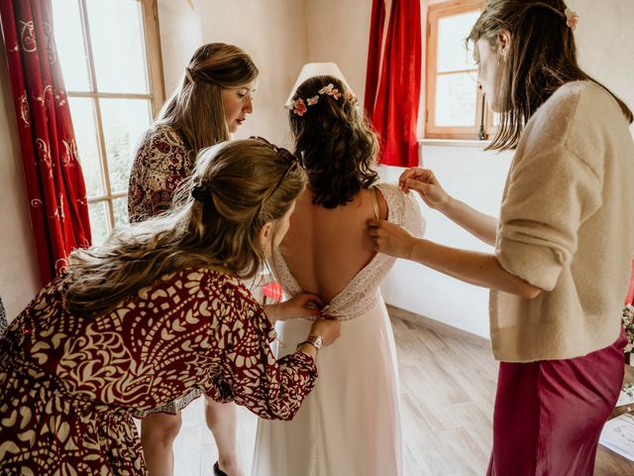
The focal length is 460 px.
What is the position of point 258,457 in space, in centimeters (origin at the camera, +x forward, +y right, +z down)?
(146, -19, 70)

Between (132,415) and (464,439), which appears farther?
(464,439)

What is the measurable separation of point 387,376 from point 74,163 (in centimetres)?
159

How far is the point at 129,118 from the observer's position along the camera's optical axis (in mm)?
2479

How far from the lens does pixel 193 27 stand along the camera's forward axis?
258cm

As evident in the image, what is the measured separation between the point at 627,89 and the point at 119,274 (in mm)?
2330

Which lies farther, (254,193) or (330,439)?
(330,439)

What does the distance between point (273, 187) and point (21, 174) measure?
149 centimetres

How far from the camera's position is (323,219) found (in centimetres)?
117

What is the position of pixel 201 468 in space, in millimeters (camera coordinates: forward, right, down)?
(1863, -471, 939)

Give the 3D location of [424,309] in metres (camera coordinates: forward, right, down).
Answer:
(3.17, 0.74, 0.50)

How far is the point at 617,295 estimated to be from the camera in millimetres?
945

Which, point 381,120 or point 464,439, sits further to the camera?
point 381,120

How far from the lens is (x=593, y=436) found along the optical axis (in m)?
1.08

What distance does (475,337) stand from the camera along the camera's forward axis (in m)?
2.88

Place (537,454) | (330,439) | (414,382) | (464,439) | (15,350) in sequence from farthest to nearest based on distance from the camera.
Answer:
1. (414,382)
2. (464,439)
3. (330,439)
4. (537,454)
5. (15,350)

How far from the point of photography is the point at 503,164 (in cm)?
253

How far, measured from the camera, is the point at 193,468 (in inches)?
73.4

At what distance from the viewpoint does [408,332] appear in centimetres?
307

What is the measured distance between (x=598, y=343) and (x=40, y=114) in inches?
80.0

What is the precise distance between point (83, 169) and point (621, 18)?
2.62m

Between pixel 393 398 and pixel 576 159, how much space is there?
89cm

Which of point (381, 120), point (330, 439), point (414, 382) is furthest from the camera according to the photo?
point (381, 120)
